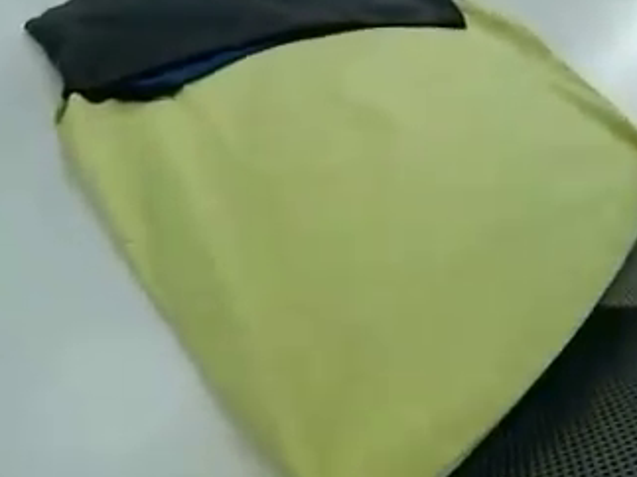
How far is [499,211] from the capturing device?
0.652 ft

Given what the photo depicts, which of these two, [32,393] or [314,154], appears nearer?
[32,393]

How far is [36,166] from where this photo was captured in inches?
8.89

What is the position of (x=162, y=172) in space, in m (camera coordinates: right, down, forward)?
(-0.073, -0.033, 0.187)

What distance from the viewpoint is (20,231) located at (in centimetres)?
18.6

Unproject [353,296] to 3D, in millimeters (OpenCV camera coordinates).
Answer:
(14, 22, 159)

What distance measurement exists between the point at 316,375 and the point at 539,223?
0.144m

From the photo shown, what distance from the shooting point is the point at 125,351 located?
0.145 metres

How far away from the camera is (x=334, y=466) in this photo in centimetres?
11.7

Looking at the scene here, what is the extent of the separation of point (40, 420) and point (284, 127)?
0.175m

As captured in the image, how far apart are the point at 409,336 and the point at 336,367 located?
32mm

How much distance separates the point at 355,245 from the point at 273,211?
0.038 meters

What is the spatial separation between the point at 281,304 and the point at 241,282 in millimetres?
17

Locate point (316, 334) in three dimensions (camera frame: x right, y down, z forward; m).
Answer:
(-0.001, 0.034, 0.147)

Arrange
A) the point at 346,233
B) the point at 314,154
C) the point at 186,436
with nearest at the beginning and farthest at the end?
the point at 186,436 → the point at 346,233 → the point at 314,154

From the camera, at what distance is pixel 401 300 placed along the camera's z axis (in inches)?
6.34

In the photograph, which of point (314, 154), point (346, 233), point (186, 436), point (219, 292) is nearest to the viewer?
point (186, 436)

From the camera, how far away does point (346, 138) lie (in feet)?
0.691

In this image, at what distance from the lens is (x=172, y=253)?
0.540ft

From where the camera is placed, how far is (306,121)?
0.215m

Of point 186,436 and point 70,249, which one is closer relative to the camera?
point 186,436

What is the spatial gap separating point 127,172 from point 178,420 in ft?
0.407

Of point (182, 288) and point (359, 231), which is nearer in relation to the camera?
point (182, 288)
